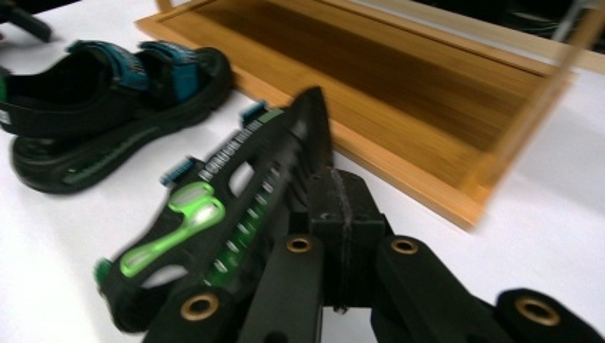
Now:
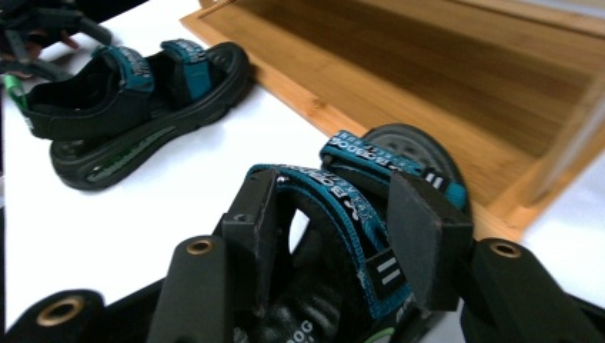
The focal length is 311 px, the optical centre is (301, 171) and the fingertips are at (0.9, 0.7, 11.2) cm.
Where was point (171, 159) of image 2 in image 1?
[156, 160]
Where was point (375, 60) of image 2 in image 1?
[346, 73]
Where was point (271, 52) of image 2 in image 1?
[245, 60]
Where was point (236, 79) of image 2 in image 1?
[219, 83]
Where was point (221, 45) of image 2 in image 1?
[203, 49]
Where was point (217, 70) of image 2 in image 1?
[203, 73]
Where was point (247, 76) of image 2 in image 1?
[228, 81]
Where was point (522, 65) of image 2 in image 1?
[461, 82]
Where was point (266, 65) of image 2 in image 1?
[243, 71]
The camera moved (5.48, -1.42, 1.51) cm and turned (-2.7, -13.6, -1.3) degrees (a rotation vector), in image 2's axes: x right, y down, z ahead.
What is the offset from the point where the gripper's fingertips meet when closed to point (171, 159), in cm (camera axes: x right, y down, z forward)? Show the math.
Match in image 1: (156, 160)
Lens distortion: small
Corrected for the turn = (156, 160) rotated by (2.7, 13.6, 1.3) degrees = (238, 144)
Shift in x = 238 - 171 = 67 px
Pixels from centre = 238 - 301 = -63 px
Depth = (focal length · move right - pixels from centre · move ahead) / shift = (311 · 5.48 - (-63) · 1.51) / 67 = (1704.28 - (-95.13)) / 67 = 1799.41 / 67 = 26.9 cm
Right of the camera = (x - centre x) · depth / focal length = (171 - 301) · 26.9 / 311 = -11.2 cm
Down from the camera = (y - centre y) · depth / focal length = (159 - 171) · 26.9 / 311 = -1.0 cm
From the fingertips = (right, down, depth) - fingertips = (-11.2, -1.0, 26.9) - (0.9, 0.7, 11.2) = (-12.1, -1.7, 15.7) cm
Between the fingers? no
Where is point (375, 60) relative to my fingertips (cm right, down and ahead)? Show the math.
Match in image 1: (346, 73)
Lens distortion: small
Corrected for the turn = (346, 73) rotated by (2.7, 13.6, 1.3) degrees = (430, 51)
Shift in x = 430 - 375 = 55 px
Pixels from centre = 430 - 301 = 129 px
Depth = (focal length · move right - pixels from centre · move ahead) / shift = (311 · 5.48 - 129 · 1.51) / 55 = (1704.28 - 194.79) / 55 = 1509.49 / 55 = 27.4 cm
Right of the camera = (x - centre x) · depth / focal length = (375 - 301) · 27.4 / 311 = 6.5 cm
Down from the camera = (y - centre y) · depth / focal length = (60 - 171) · 27.4 / 311 = -9.8 cm
From the fingertips = (right, down, depth) - fingertips = (6.5, -9.8, 27.4) - (0.9, 0.7, 11.2) = (5.6, -10.5, 16.2) cm
Between the fingers? no
